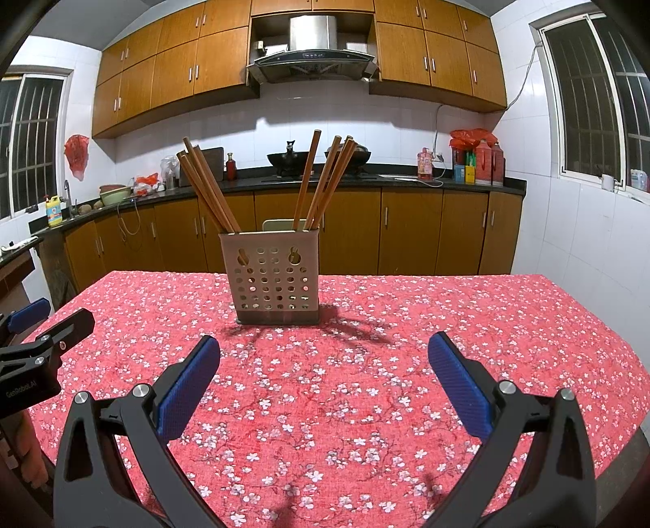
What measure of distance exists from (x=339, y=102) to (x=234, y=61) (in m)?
0.903

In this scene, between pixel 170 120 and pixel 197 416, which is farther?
pixel 170 120

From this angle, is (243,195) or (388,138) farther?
(388,138)

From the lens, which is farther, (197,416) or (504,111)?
(504,111)

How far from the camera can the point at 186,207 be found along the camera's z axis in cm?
144.0

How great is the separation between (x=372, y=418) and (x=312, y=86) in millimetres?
2165

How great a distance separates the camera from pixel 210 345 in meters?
0.101

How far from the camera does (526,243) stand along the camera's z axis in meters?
1.459

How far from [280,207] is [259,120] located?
0.921 meters

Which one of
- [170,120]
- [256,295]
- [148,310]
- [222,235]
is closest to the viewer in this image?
[222,235]

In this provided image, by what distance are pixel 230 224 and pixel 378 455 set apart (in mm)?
315

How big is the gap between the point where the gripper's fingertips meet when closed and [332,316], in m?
0.264

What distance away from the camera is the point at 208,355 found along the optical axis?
3.86 inches

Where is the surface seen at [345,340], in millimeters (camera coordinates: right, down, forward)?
(29, 105, 335)

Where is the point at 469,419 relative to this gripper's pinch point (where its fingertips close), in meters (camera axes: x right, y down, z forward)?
(0.050, 0.019, -0.064)

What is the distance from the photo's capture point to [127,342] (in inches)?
11.50

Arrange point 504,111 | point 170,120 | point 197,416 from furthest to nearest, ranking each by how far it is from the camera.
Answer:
point 170,120
point 504,111
point 197,416

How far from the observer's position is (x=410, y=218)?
1504 millimetres

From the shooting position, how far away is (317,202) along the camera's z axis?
0.958ft

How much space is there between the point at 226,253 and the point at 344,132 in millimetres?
1845

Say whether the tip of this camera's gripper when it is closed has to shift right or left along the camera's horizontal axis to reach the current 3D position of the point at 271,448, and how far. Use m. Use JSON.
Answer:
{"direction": "left", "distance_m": 0.049}

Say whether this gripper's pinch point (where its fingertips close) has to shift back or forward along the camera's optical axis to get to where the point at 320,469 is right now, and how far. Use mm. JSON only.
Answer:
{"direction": "forward", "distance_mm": 31}

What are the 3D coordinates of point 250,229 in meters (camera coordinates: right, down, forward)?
(-0.460, -0.215, 1.511)

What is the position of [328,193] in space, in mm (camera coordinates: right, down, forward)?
(4, -81, 283)

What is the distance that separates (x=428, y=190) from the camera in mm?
1437

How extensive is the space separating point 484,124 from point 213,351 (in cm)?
261.8

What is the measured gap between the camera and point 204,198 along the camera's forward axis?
0.290 m
